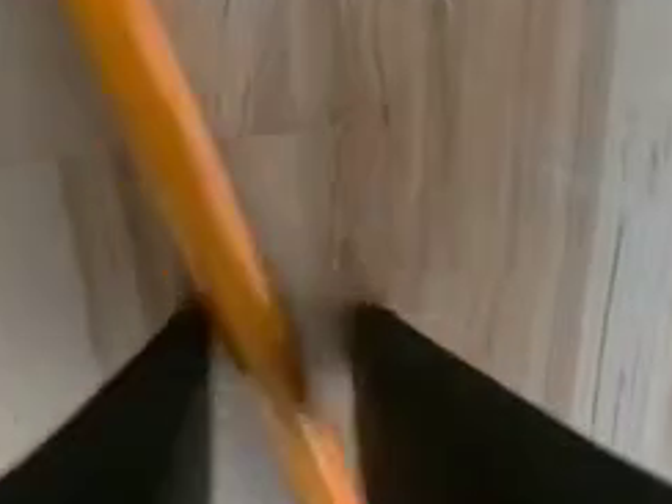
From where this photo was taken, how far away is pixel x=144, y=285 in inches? It's 3.9 in away.
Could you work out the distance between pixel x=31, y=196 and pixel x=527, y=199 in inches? My estimate is 2.1 in.
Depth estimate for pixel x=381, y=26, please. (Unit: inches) It's 3.6 in away.
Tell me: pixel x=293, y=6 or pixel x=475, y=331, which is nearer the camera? Pixel x=293, y=6.
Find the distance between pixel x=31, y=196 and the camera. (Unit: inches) The camera is 3.6 in from pixel x=31, y=196.
